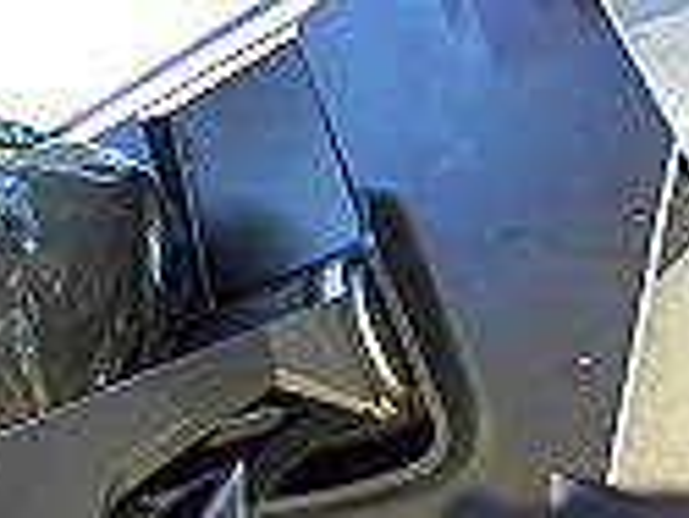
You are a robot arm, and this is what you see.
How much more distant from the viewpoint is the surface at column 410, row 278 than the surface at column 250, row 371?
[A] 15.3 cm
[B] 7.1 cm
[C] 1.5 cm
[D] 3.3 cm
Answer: A
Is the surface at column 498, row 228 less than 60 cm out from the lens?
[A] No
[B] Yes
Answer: B
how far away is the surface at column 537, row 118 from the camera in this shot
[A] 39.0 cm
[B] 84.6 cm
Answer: A
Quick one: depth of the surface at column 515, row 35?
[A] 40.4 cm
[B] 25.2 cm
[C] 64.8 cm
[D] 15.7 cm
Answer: A
